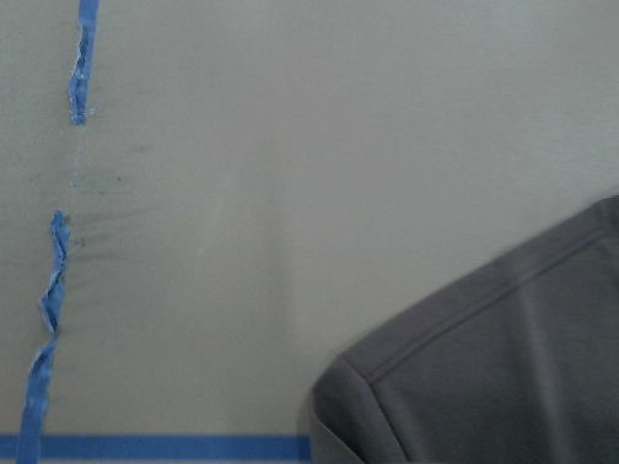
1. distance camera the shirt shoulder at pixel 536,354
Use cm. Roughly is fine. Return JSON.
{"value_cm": 24}
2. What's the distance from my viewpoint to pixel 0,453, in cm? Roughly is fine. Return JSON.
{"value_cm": 23}
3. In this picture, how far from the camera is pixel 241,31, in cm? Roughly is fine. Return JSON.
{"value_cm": 28}
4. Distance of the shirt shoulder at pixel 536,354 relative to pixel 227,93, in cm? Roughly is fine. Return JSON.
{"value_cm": 18}
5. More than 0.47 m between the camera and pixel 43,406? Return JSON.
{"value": false}
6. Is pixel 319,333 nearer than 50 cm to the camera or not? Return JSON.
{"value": true}
